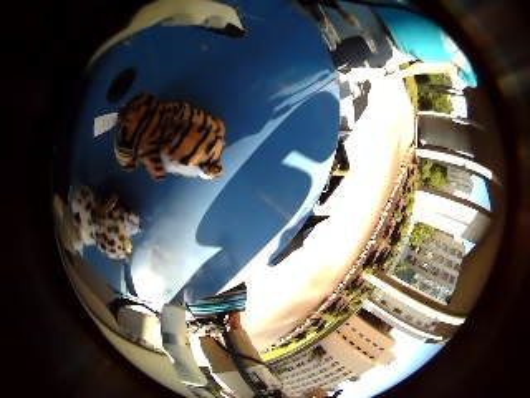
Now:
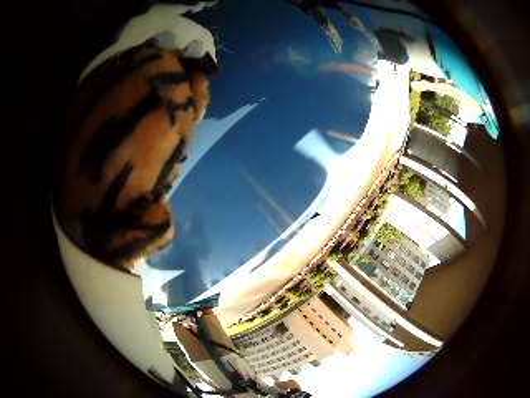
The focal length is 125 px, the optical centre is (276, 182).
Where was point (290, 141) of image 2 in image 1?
[275, 161]
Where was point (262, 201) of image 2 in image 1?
[266, 196]
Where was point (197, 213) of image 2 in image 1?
[232, 202]
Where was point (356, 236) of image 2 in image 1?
[389, 243]
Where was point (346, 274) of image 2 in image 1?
[384, 284]
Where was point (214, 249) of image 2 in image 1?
[241, 230]
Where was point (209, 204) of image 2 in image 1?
[238, 198]
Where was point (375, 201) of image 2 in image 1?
[400, 202]
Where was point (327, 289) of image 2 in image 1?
[366, 305]
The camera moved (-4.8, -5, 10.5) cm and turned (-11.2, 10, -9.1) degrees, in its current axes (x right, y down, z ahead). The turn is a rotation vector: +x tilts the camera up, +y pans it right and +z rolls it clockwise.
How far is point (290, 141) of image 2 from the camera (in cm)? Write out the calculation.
Match in image 1: (275, 161)
Lens distortion: small
Corrected for the turn = (275, 161) rotated by (11.2, -10, 9.1) degrees = (258, 133)
Disparity in x = 258 - 290 = -32 px
Pixels from centre = 258 - 276 = -18 px
Depth = (focal length * move right - pixels from centre * move ahead) / disparity = (125 * (-4.8) - (-18) * 10.5) / (-32) = (-600 - (-189)) / (-32) = -411 / (-32) = 12.8 cm
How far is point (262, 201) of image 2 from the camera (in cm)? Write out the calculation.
Match in image 1: (266, 196)
Lens distortion: small
Corrected for the turn = (266, 196) rotated by (11.2, -10, 9.1) degrees = (243, 168)
Disparity in y = 168 - 201 = -33 px
Pixels from centre = 168 - 182 = -14 px
Depth = (focal length * move down - pixels from centre * move ahead) / disparity = (125 * (-5) - (-14) * 10.5) / (-33) = (-625 - (-147)) / (-33) = -478 / (-33) = 14.5 cm
